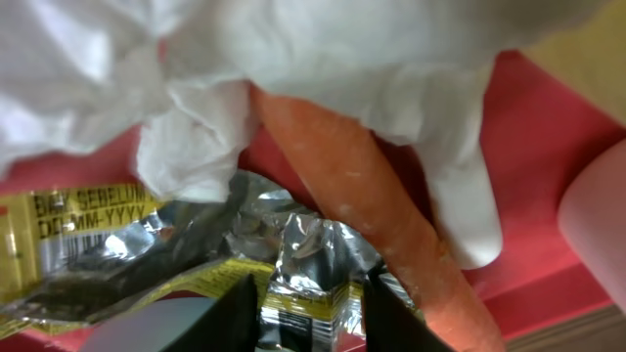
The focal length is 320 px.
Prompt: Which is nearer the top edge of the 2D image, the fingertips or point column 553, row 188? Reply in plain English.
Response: Point column 553, row 188 is nearer the top of the 2D image than the fingertips.

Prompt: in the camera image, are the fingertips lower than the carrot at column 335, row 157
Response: Yes.

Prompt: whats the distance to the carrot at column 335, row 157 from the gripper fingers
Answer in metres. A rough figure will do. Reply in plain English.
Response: From the end effector fingertips to the carrot at column 335, row 157 it is 0.05 metres.

